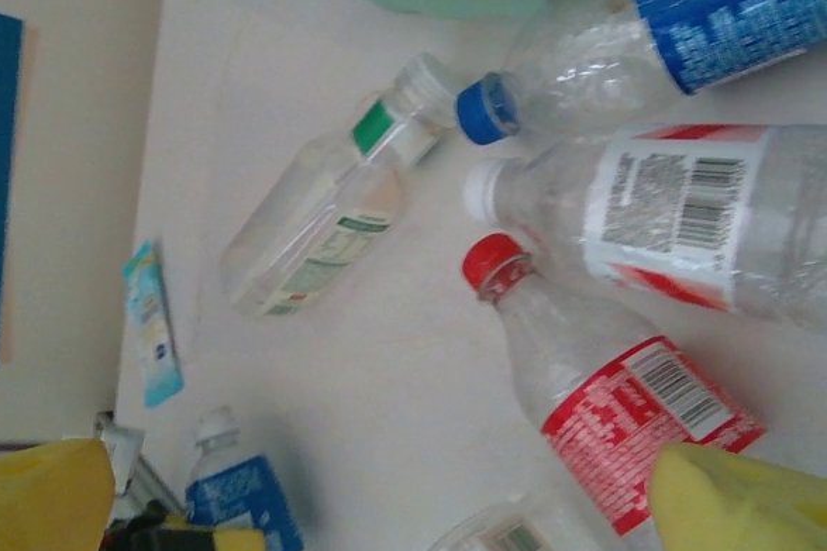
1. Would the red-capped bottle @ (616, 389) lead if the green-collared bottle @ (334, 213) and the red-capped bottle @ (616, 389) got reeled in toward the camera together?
Yes
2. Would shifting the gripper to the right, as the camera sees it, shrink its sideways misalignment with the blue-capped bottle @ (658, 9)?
Yes
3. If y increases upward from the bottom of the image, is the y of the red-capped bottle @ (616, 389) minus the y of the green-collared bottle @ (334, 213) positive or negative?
Negative
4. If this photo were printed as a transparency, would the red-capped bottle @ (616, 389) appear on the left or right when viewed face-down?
Left
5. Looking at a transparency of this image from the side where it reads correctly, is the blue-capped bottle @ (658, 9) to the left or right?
Right
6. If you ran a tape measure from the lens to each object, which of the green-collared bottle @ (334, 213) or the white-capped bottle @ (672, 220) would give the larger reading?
The green-collared bottle
